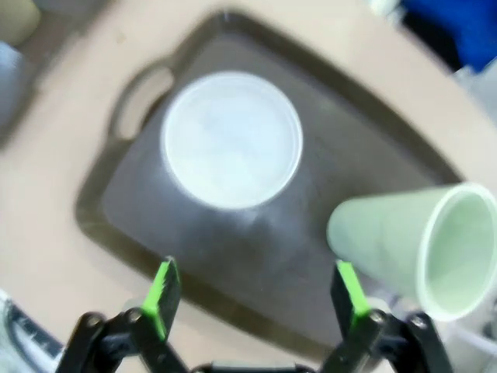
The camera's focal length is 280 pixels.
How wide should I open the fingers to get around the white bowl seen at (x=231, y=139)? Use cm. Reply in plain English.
Width-wise, the white bowl seen at (x=231, y=139) comes in at 11.7 cm.

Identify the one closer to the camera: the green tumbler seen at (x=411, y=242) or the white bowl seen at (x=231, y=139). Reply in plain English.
Comparing the green tumbler seen at (x=411, y=242) and the white bowl seen at (x=231, y=139), the smaller distance from the camera belongs to the green tumbler.

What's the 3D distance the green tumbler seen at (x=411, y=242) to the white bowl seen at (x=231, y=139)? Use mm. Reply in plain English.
Straight-line distance, the green tumbler seen at (x=411, y=242) to the white bowl seen at (x=231, y=139): 173 mm.

